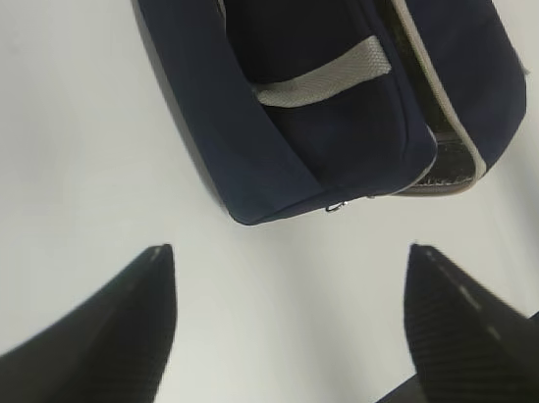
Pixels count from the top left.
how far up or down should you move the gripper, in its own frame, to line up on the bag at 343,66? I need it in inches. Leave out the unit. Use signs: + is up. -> 0.9
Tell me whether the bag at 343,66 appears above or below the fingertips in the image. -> Above.
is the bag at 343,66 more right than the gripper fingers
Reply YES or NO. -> YES.
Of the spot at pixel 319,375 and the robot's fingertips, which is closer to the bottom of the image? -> The spot at pixel 319,375.
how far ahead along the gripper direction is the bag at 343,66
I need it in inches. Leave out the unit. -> 6.3
